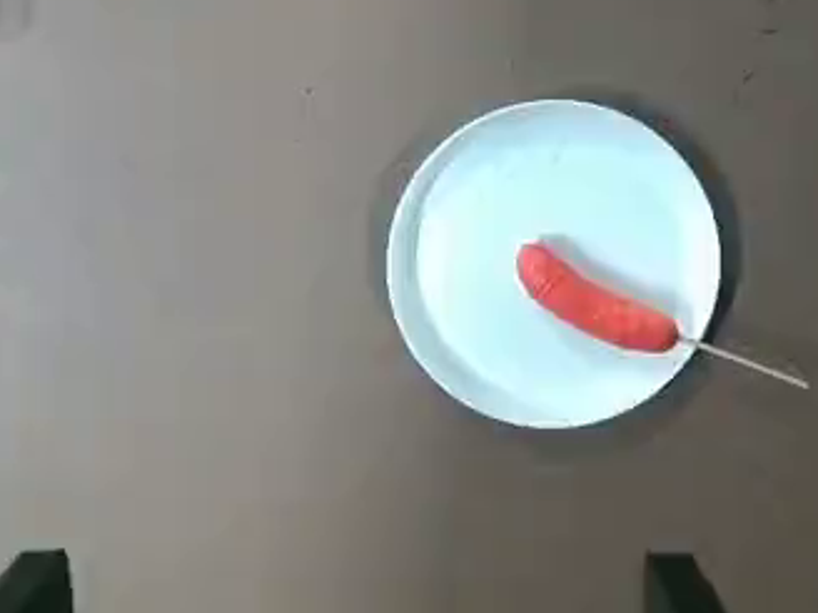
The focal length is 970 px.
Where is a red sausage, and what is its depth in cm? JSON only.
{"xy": [594, 307], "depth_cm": 52.5}
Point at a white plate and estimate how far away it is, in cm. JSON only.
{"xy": [567, 170], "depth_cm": 54.0}
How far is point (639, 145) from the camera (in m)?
0.530
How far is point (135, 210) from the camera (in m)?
0.557
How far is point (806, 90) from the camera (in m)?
0.535
